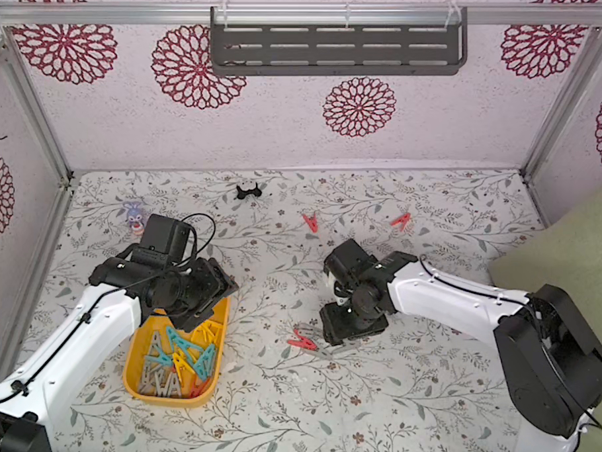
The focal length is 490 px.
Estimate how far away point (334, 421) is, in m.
0.859
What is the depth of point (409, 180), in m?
1.232
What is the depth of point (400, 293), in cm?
65.2
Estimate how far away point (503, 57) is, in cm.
105.8
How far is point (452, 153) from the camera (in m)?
1.262
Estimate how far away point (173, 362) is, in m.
0.894
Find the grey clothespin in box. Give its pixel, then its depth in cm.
(159, 378), 88.3 cm
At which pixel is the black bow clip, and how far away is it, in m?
(257, 191), 1.190 m
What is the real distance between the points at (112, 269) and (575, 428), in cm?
53.9
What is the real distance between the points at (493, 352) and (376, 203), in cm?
41.9
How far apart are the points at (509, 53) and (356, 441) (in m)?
0.842
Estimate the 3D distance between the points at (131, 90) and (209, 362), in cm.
61.8
